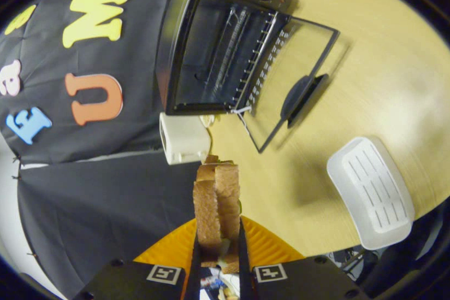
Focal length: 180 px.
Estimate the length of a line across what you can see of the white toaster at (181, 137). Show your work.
True size ~ 15.6 cm
Opposite edges: (162, 139), (209, 135)
Apparent size = sqrt((209 - 162)**2 + (139 - 135)**2) = 47 px
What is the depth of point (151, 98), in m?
0.732
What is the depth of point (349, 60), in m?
0.155
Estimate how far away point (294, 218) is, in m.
0.294
